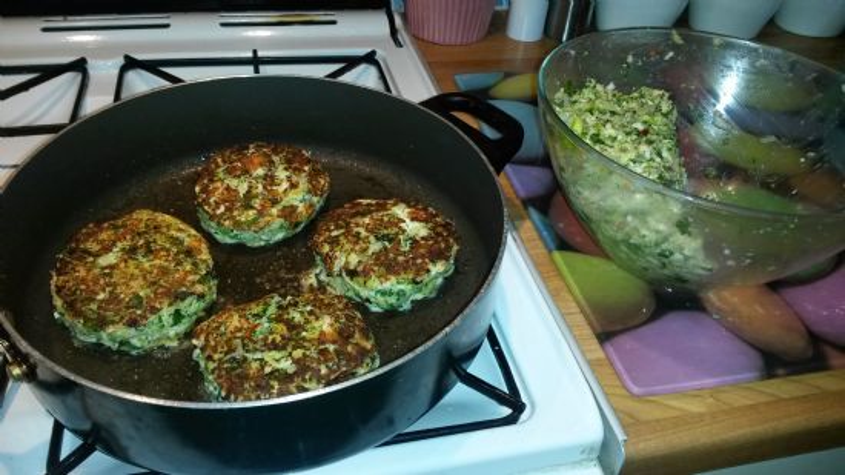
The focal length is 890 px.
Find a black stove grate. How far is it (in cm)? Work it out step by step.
Position in the image: (246, 62)
Endpoints: (120, 68), (378, 62)
Span in pixels = √((378 - 120)² + (68 - 62)²) = 258 px
Real span ≈ 19.1 cm
Depth = focal length · real span / span in pixels = 890 · 19.1 / 258 = 65.9 cm
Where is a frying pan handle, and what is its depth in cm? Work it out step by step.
Position in the image: (487, 117)
Endpoints: (435, 96), (518, 151)
Span in pixels = √((518 - 435)² + (151 - 96)²) = 100 px
Real span ≈ 6.1 cm
Depth = focal length · real span / span in pixels = 890 · 6.1 / 100 = 54.3 cm
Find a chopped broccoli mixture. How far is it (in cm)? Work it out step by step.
Position in the image: (626, 199)
Endpoints: (587, 82), (676, 285)
Span in pixels = √((676 - 587)² + (285 - 82)²) = 222 px
Real span ≈ 13.4 cm
Depth = focal length · real span / span in pixels = 890 · 13.4 / 222 = 53.7 cm
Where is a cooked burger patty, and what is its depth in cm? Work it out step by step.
Position in the image: (283, 346)
Endpoints: (194, 358), (371, 334)
Span in pixels = √((371 - 194)² + (358 - 334)²) = 179 px
Real span ≈ 9.4 cm
Depth = focal length · real span / span in pixels = 890 · 9.4 / 179 = 46.7 cm
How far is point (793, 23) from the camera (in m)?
0.850
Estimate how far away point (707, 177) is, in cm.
62.6
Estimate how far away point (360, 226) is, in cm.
54.5
